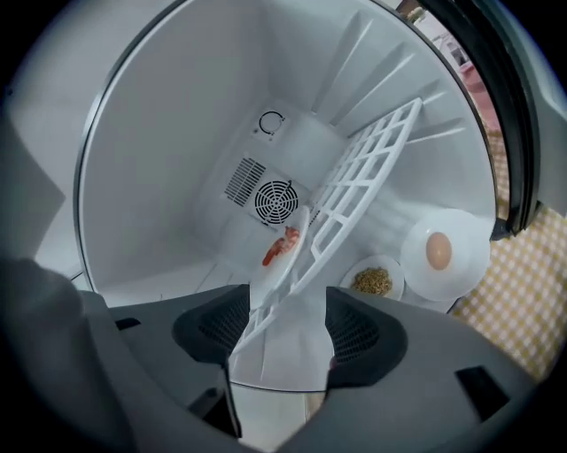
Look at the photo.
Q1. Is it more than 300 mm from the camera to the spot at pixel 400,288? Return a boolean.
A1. False

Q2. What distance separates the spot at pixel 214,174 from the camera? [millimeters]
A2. Approx. 223 mm

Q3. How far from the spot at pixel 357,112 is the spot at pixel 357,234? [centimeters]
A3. Approx. 23.1 cm

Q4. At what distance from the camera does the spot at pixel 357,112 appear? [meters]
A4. Approx. 0.137 m

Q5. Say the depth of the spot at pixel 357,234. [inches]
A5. Approx. 10.7 in

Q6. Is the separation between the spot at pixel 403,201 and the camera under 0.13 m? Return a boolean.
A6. False

